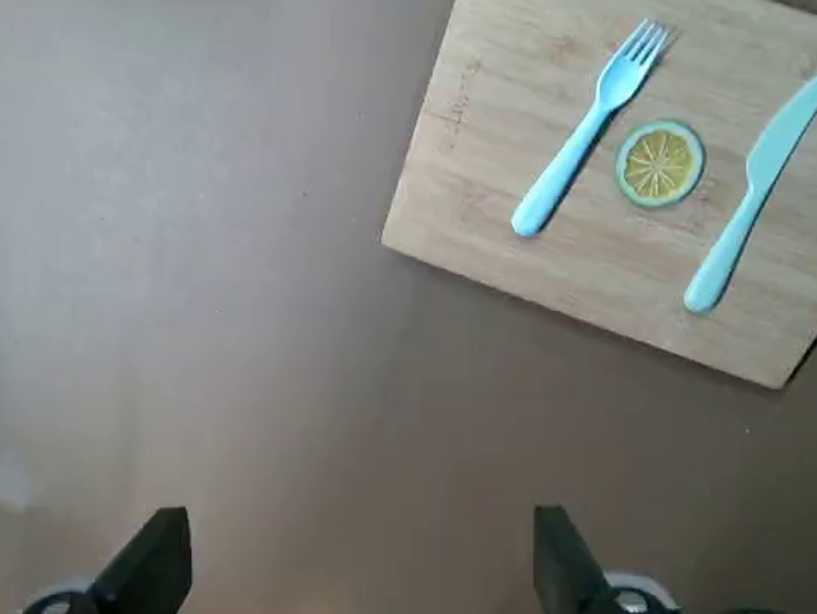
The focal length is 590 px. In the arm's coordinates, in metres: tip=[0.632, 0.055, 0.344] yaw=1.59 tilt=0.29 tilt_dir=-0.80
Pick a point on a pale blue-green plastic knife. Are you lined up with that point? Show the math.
Pale blue-green plastic knife: at (777, 142)
Where the gripper would land: (476, 250)
Gap right in the picture: about 0.203 m
Gap up in the picture: about 0.083 m
Picture right, in the arm's axes = (cos(yaw), sin(yaw)) = (cos(1.59), sin(1.59)) = (-0.019, 1.000)
Picture up, in the arm's axes = (-sin(yaw), cos(yaw)) = (-1.000, -0.019)
Move = gap right * picture right + gap up * picture up = 0.203 * (-0.019, 1.000) + 0.083 * (-1.000, -0.019) = (-0.087, 0.201) m
New position = tip + move = (0.632, 0.055) + (-0.087, 0.201) = (0.545, 0.256) m
Distance to move = sqrt((-0.087)^2 + 0.201^2) = 0.219 m
Lined up (within 0.02 m)? 0.219 >= 0.02, so no
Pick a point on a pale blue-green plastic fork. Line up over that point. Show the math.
Pale blue-green plastic fork: at (629, 67)
Where the gripper would land: (476, 250)
Gap right in the picture: about 0.101 m
Gap up in the picture: about 0.133 m
Picture right, in the arm's axes = (cos(yaw), sin(yaw)) = (cos(1.59), sin(1.59)) = (-0.019, 1.000)
Picture up, in the arm's axes = (-sin(yaw), cos(yaw)) = (-1.000, -0.019)
Move = gap right * picture right + gap up * picture up = 0.101 * (-0.019, 1.000) + 0.133 * (-1.000, -0.019) = (-0.135, 0.098) m
New position = tip + move = (0.632, 0.055) + (-0.135, 0.098) = (0.497, 0.153) m
Distance to move = sqrt((-0.135)^2 + 0.098^2) = 0.167 m
Lined up to begin with (within 0.02 m)? 0.167 >= 0.02, so no
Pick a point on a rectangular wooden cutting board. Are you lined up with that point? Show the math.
Rectangular wooden cutting board: at (541, 14)
Where the gripper would land: (476, 250)
Gap right in the picture: about 0.040 m
Gap up in the picture: about 0.168 m
Picture right, in the arm's axes = (cos(yaw), sin(yaw)) = (cos(1.59), sin(1.59)) = (-0.019, 1.000)
Picture up, in the arm's axes = (-sin(yaw), cos(yaw)) = (-1.000, -0.019)
Move = gap right * picture right + gap up * picture up = 0.040 * (-0.019, 1.000) + 0.168 * (-1.000, -0.019) = (-0.169, 0.037) m
New position = tip + move = (0.632, 0.055) + (-0.169, 0.037) = (0.463, 0.092) m
Distance to move = sqrt((-0.169)^2 + 0.037^2) = 0.173 m
Lined up (within 0.02 m)? 0.173 >= 0.02, so no
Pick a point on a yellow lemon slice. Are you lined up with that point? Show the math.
Yellow lemon slice: at (662, 154)
Where the gripper would land: (476, 250)
Gap right in the picture: about 0.129 m
Gap up in the picture: about 0.075 m
Picture right, in the arm's axes = (cos(yaw), sin(yaw)) = (cos(1.59), sin(1.59)) = (-0.019, 1.000)
Picture up, in the arm's axes = (-sin(yaw), cos(yaw)) = (-1.000, -0.019)
Move = gap right * picture right + gap up * picture up = 0.129 * (-0.019, 1.000) + 0.075 * (-1.000, -0.019) = (-0.077, 0.128) m
New position = tip + move = (0.632, 0.055) + (-0.077, 0.128) = (0.555, 0.183) m
Distance to move = sqrt((-0.077)^2 + 0.128^2) = 0.149 m
Lined up (within 0.02 m)? 0.149 >= 0.02, so no
